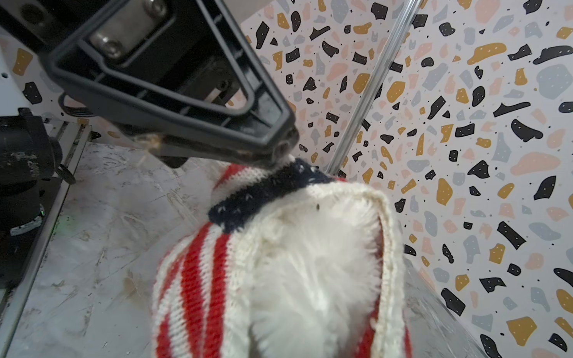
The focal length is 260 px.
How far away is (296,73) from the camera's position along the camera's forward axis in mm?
753

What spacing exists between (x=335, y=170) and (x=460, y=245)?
0.47m

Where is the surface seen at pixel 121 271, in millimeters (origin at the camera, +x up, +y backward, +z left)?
(-121, -374, 229)

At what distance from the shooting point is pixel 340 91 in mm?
832

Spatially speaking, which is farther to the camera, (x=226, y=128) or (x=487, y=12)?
(x=487, y=12)

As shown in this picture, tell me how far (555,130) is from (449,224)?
0.26 m

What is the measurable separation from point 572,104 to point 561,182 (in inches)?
5.37

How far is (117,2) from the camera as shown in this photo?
9.4 cm

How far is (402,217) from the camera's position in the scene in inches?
28.73

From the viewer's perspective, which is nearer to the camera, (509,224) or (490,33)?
(509,224)

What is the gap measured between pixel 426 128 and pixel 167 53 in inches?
28.84

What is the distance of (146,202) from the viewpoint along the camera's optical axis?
0.50 metres

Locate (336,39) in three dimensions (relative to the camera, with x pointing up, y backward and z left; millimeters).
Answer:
(375, -744, -145)

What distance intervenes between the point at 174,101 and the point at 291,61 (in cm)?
70.6

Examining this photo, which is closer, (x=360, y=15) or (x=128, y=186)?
(x=128, y=186)

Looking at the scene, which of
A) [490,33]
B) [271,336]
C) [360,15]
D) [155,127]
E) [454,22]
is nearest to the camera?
[271,336]

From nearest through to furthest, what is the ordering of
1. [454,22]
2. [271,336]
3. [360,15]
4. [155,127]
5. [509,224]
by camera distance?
1. [271,336]
2. [155,127]
3. [509,224]
4. [454,22]
5. [360,15]

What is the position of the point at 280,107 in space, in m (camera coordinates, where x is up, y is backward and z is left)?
(0.020, -0.080, 0.002)

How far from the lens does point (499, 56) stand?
22.21 inches

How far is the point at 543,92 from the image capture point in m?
0.49

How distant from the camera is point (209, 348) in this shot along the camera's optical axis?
7.5 cm

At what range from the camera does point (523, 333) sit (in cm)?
48.0

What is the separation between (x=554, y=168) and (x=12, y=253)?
33.81 inches
